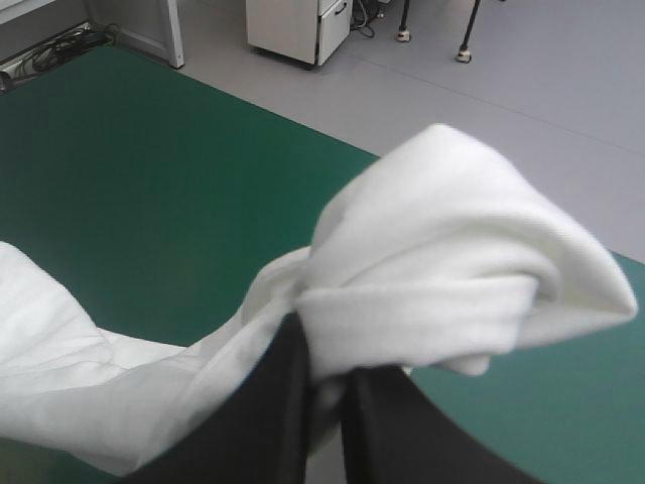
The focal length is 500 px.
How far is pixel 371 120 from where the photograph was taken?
2249 mm

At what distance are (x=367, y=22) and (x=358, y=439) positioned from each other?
9.943 ft

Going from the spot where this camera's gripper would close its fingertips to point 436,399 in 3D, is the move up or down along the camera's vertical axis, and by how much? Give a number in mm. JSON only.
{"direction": "down", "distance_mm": 173}

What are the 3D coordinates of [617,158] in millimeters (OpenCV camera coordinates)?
(1244, -252, 2114)

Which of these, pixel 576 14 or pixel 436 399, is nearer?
pixel 436 399

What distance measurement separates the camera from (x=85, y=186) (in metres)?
0.75

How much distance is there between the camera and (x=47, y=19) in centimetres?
239.4

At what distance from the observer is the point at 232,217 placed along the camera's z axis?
730 millimetres

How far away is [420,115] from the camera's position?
229.2cm

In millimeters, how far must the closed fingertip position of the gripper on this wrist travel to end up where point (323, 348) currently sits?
27

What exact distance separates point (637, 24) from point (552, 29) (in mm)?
560

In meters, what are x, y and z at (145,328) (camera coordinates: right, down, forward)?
(-0.210, 0.131, 0.599)

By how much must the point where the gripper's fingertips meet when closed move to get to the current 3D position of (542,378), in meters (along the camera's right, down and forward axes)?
(0.259, 0.157, 0.470)

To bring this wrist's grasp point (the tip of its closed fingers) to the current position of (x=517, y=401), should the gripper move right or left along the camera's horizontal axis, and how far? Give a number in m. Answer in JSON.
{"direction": "right", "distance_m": 0.221}

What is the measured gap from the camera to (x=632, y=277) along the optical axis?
2.267ft

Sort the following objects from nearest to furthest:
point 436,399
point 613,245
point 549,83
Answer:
point 436,399 < point 613,245 < point 549,83

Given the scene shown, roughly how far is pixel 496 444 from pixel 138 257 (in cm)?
48.8

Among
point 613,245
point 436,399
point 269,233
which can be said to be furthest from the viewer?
point 613,245

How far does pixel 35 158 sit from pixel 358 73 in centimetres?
196.2

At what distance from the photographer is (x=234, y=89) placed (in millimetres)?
2371

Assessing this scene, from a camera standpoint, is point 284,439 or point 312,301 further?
point 312,301

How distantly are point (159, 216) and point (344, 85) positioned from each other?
73.67 inches

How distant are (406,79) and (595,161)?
941 mm

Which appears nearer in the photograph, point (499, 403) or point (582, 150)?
point (499, 403)

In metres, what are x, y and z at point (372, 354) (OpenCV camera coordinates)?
(0.010, 0.026, 0.094)

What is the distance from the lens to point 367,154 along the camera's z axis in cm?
84.7

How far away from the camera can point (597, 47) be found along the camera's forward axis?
2.77 metres
